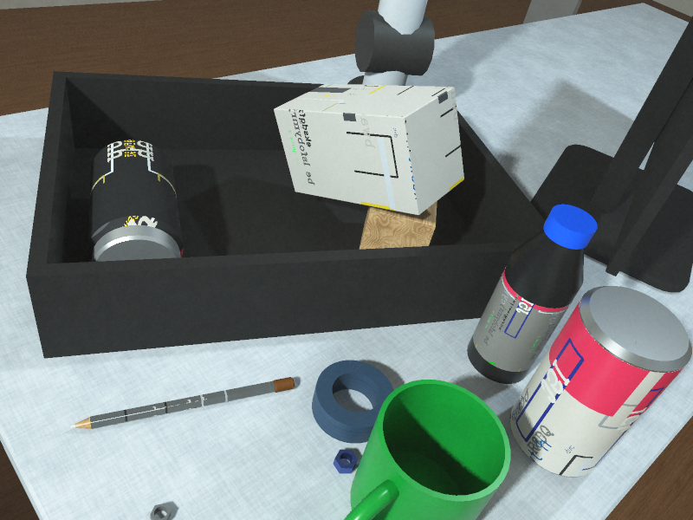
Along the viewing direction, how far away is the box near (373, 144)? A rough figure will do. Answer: I'd estimate 44 cm.
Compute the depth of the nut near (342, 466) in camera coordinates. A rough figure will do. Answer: Maybe 37 cm.
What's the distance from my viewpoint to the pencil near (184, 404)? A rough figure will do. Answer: 38 cm.
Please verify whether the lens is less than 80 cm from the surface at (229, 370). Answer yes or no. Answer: Yes.
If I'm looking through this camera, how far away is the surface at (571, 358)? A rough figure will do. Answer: 36 cm or so.
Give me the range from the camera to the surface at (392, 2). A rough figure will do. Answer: 63 cm or so.
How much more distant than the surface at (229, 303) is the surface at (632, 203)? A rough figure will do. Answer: Close to 9 cm.
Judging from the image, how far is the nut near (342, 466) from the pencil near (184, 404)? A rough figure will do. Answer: Best guess: 11 cm.
